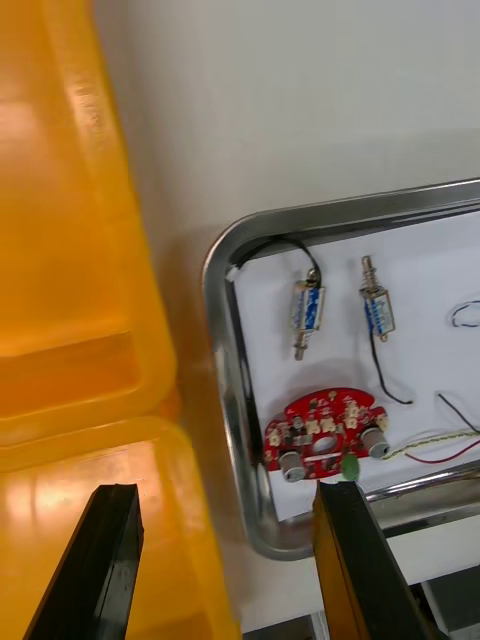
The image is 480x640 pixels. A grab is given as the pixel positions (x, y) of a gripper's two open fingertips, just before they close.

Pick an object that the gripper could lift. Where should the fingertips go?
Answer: [[348, 310], [401, 291]]

